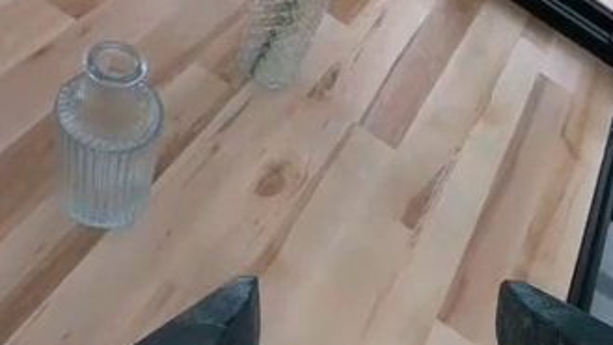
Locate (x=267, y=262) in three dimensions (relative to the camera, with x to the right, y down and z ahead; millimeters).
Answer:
(-26, 62, 415)

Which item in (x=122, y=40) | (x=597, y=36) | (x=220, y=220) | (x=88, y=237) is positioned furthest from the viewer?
(x=597, y=36)

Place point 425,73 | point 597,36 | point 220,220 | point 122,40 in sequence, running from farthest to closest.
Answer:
point 597,36, point 425,73, point 122,40, point 220,220

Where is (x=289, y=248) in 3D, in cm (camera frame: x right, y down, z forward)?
(-1.1, 5.4, 42.5)

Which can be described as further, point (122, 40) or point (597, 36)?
point (597, 36)

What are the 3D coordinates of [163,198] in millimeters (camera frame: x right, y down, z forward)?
(-98, 18, 418)

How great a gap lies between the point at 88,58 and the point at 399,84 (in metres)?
0.316

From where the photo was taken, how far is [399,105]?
0.541 meters

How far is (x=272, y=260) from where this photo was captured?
0.416 metres

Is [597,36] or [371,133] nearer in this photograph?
[371,133]

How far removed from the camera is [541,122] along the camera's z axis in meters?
0.591

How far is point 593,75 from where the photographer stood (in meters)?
0.664

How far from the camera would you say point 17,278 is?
359 mm

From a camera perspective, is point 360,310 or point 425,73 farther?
point 425,73

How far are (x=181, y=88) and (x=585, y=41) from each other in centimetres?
47.1

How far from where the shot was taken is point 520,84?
24.14 inches

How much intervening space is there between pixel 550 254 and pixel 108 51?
0.379m

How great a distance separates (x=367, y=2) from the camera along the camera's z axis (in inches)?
23.91

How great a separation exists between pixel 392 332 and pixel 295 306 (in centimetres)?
7.1

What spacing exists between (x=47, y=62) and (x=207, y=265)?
0.635ft

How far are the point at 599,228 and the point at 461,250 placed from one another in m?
0.156

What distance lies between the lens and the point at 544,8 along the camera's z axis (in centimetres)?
68.3

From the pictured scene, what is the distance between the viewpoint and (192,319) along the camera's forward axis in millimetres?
86
